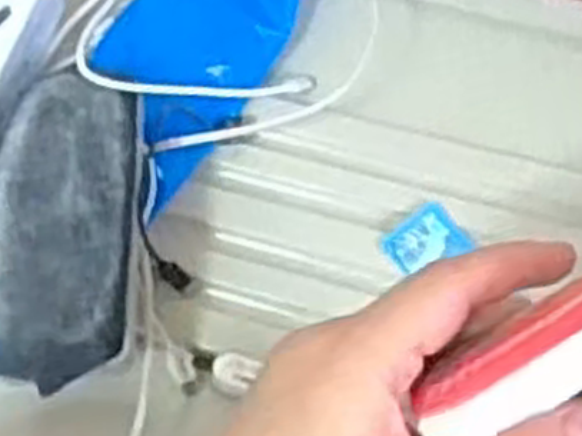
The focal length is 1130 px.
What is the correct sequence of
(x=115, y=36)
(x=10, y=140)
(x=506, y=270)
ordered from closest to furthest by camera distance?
1. (x=506, y=270)
2. (x=10, y=140)
3. (x=115, y=36)

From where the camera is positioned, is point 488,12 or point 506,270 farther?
point 488,12

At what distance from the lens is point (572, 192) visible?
1.913 feet

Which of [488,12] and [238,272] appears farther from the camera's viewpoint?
[488,12]

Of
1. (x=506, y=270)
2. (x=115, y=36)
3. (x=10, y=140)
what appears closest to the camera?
(x=506, y=270)

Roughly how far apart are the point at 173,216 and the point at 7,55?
0.113 metres

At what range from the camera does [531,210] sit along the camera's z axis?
58.8 centimetres

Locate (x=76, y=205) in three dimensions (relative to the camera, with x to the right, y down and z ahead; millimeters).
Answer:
(-94, -7, 508)

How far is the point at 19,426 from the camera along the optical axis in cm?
53.2

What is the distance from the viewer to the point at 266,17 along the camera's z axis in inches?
24.08

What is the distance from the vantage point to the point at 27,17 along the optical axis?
57.3 centimetres

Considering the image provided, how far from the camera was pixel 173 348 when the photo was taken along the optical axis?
0.541 meters

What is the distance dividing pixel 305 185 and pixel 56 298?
0.155 meters

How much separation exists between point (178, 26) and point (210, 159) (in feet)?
0.267

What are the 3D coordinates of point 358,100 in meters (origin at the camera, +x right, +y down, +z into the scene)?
(0.038, -0.066, 0.630)

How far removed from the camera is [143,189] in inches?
21.99

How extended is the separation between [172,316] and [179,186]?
67mm

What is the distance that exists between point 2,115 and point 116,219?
8.8cm

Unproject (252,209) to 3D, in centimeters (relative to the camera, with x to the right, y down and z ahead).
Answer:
(-1.9, -0.5, 58.3)

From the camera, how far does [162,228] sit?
57.2cm

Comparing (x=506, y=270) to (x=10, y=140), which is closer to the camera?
(x=506, y=270)

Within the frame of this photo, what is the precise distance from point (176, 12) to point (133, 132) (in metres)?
0.111

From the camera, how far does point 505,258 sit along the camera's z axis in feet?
1.053
